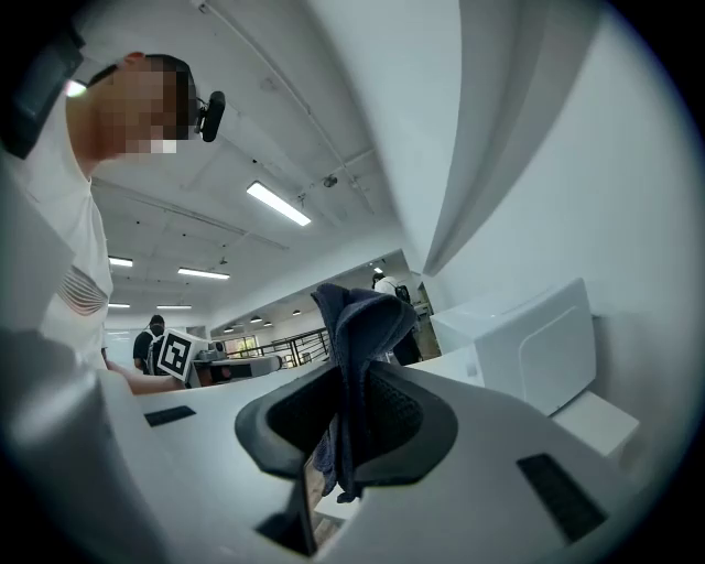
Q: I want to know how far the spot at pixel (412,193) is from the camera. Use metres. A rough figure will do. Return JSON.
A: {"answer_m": 1.2}
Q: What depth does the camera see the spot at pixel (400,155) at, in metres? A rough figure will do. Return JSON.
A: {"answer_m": 1.0}
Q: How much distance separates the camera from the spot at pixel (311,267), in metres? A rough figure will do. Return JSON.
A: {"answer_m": 4.1}
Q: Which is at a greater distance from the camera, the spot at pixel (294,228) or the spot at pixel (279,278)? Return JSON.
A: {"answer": "spot at pixel (279,278)"}
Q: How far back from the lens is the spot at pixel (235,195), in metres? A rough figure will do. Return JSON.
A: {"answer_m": 2.3}
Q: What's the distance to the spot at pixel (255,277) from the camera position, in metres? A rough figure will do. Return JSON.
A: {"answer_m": 4.8}
